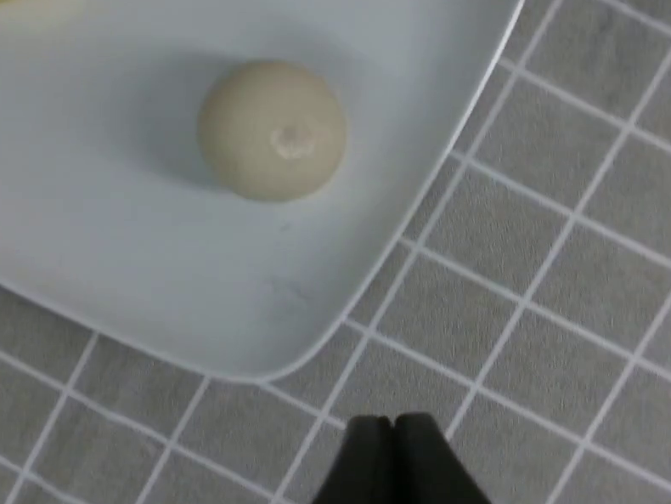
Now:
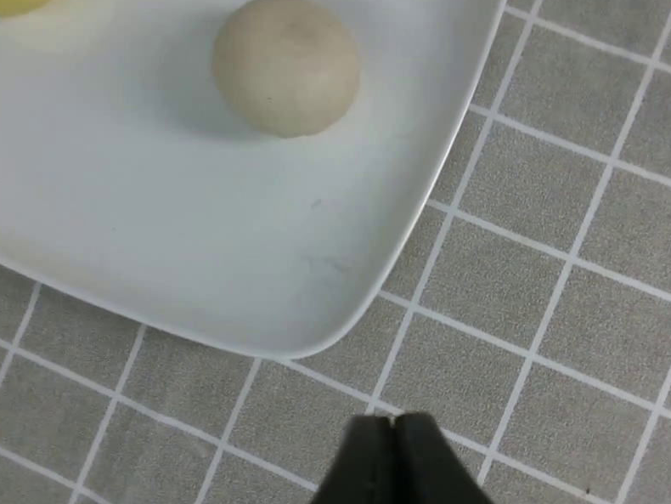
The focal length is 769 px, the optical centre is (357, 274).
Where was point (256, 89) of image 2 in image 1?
[236, 125]
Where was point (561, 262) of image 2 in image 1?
[514, 304]
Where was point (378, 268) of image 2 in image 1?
[342, 303]
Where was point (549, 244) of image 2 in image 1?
[505, 286]
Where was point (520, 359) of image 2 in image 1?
[465, 389]
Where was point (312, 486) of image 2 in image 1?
[259, 488]
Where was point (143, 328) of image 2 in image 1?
[97, 333]
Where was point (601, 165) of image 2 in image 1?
[564, 218]
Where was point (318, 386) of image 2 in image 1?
[271, 399]
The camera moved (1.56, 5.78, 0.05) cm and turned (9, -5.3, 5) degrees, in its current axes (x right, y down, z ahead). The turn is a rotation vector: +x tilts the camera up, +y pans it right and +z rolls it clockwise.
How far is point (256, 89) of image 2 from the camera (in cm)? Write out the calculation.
Match in image 1: (236, 125)
Lens distortion: small
Corrected for the turn = (236, 125) rotated by (-9, 5.3, -5) degrees = (303, 256)
Shift in y = 256 − 89 = 167 px
Pixels from centre = 256 − 274 = -18 px
Depth = (focal length × move down − pixels from centre × move ahead) / shift = (769 × 5.78 − (-18) × 0.05) / 167 = (4444.82 − (-0.9)) / 167 = 4445.72 / 167 = 26.6 cm
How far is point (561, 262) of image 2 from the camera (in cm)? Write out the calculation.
Match in image 1: (514, 304)
Lens distortion: small
Corrected for the turn = (514, 304) rotated by (-9, 5.3, -5) degrees = (601, 411)
Shift in y = 411 − 262 = 149 px
Pixels from centre = 411 − 274 = 137 px
Depth = (focal length × move down − pixels from centre × move ahead) / shift = (769 × 5.78 − 137 × 0.05) / 149 = (4444.82 − 6.85) / 149 = 4437.97 / 149 = 29.8 cm
